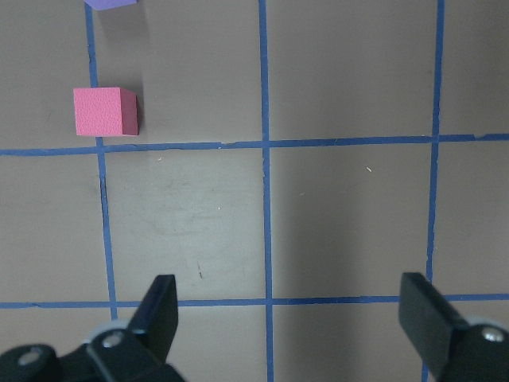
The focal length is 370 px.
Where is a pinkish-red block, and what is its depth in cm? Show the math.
Position in the image: (105, 111)
Edge pixels: (75, 113), (136, 110)
Size in the image = √((136 - 75)² + (113 - 110)²) = 61 px
True size ≈ 7.7 cm
Distance = focal length · true size / size in the image = 370 · 7.7 / 61 = 46.7 cm
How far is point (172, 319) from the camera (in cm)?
13.7
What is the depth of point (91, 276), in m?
0.564
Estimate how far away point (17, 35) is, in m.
0.514
